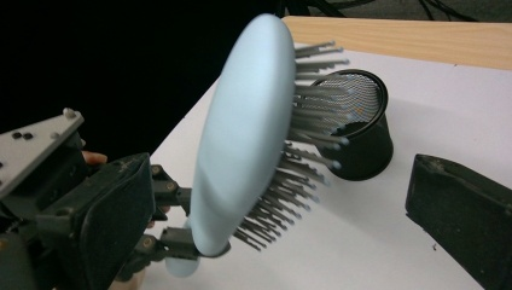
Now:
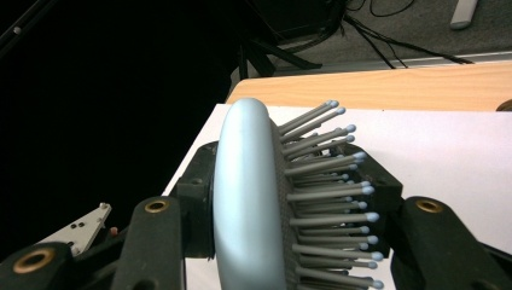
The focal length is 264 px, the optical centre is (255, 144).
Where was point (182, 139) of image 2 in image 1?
[203, 79]
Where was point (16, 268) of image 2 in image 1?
on the gripper
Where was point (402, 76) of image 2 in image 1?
[487, 31]
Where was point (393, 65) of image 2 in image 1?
hidden
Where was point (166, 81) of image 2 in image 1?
[196, 12]
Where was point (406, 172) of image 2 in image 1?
[471, 135]
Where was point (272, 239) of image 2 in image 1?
moved
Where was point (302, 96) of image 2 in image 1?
[354, 40]
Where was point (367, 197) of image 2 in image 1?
on the gripper
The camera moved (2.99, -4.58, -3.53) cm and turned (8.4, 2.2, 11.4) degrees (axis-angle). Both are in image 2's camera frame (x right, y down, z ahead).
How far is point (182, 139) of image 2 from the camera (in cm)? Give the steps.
Match in image 1: (203, 79)
Lens distortion: small
With the camera's turn undone = (203, 79) rotated by (-8.4, -2.2, -11.4) degrees = (186, 131)
Shift in y = 131 - 139 = -8 px, too small to triangulate
Depth: about 142.6 cm
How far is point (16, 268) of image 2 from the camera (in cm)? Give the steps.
Match in image 1: it moves with the camera, so can't triangulate
Depth: about 5.2 cm
